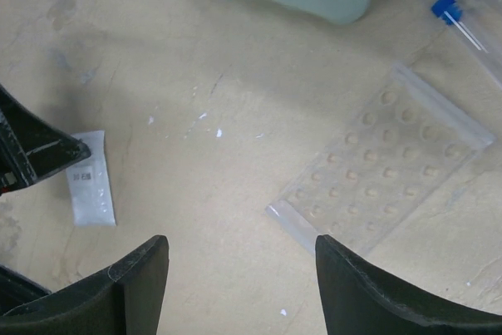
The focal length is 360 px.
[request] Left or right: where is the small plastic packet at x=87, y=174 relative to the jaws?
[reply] left
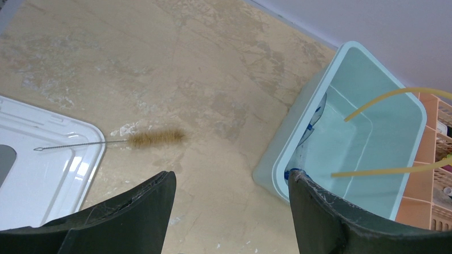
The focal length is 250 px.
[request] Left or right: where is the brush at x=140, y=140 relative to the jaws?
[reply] left
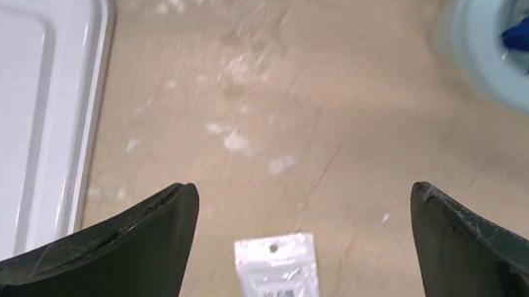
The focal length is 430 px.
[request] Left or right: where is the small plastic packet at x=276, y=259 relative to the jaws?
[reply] left
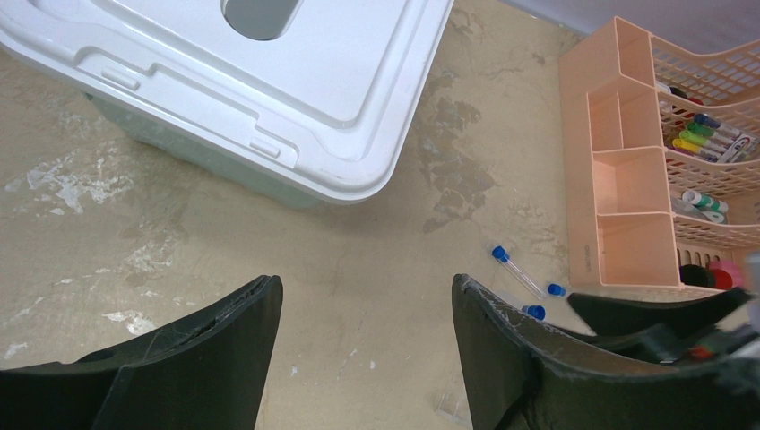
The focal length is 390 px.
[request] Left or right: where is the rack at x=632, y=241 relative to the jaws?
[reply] right
